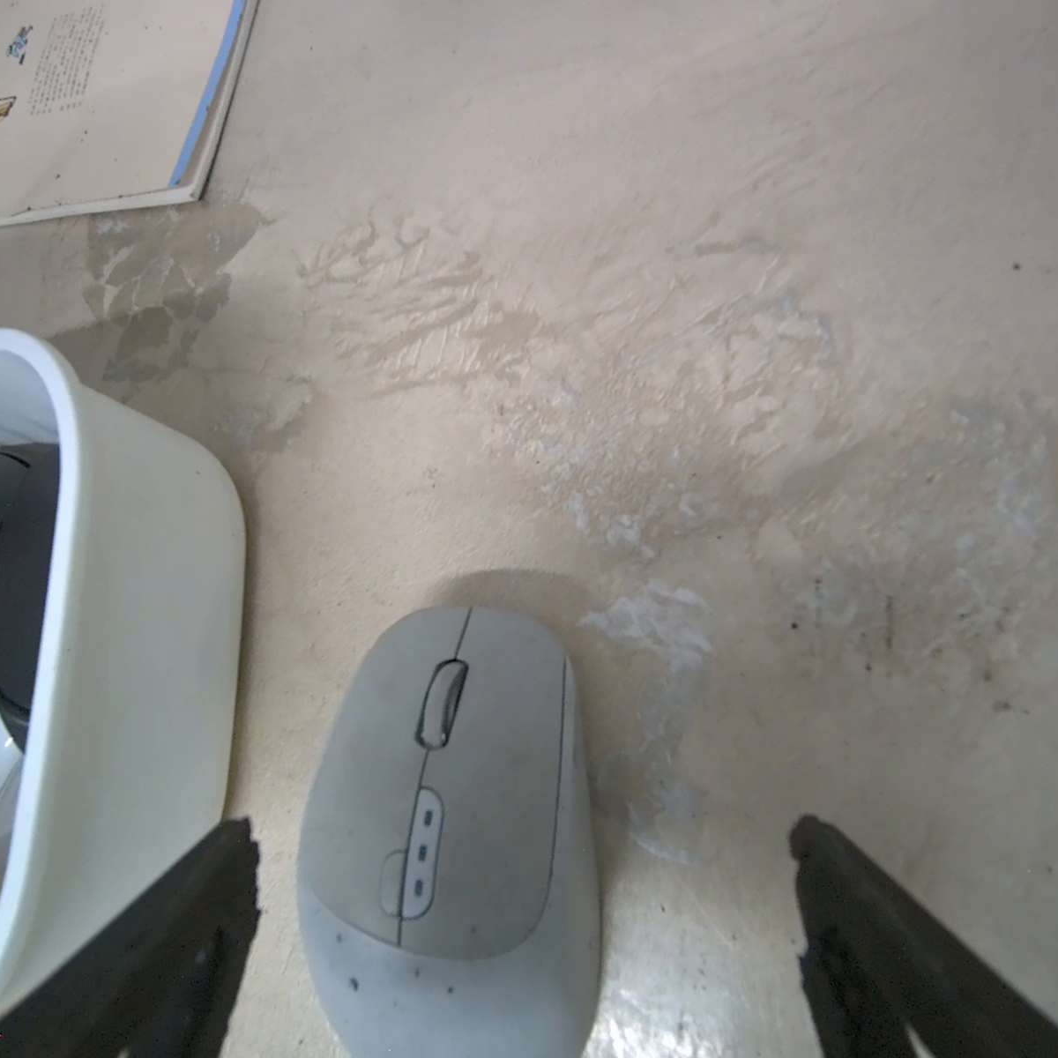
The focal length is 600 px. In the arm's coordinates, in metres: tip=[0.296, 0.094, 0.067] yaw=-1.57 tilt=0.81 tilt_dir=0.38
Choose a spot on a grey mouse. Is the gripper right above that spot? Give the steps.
Grey mouse: at (455, 807)
Spot straight below the gripper: (585, 824)
Gap right in the image ≈ -0.024 m
Gap up in the image ≈ 0.003 m
Image right, in the arm's axes = (cos(yaw), sin(yaw)) = (cos(-1.57), sin(-1.57)) = (0.001, -1.000)
Image up, in the arm's axes = (-sin(yaw), cos(yaw)) = (1.000, 0.001)
Move = gap right · image right + gap up · image up = -0.024 · (0.001, -1.000) + 0.003 · (1.000, 0.001) = (0.003, 0.024) m
New position = tip + move = (0.296, 0.094) + (0.003, 0.024) = (0.299, 0.118) m
Distance to move = √(0.003² + 0.024²) = 0.024 m
Lined up (within 0.02 m)? 0.024 ≥ 0.02, so no
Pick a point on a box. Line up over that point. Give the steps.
Box: at (144, 569)
Spot straight below the gripper: (585, 824)
Gap right in the image ≈ -0.105 m
Gap up in the image ≈ 0.052 m
Image right, in the arm's axes = (cos(yaw), sin(yaw)) = (cos(-1.57), sin(-1.57)) = (0.001, -1.000)
Image up, in the arm's axes = (-sin(yaw), cos(yaw)) = (1.000, 0.001)
Move = gap right · image right + gap up · image up = -0.105 · (0.001, -1.000) + 0.052 · (1.000, 0.001) = (0.052, 0.105) m
New position = tip + move = (0.296, 0.094) + (0.052, 0.105) = (0.348, 0.199) m
Distance to move = √(0.052² + 0.105²) = 0.117 m
Already lined up (within 0.02 m)? 0.117 ≥ 0.02, so no
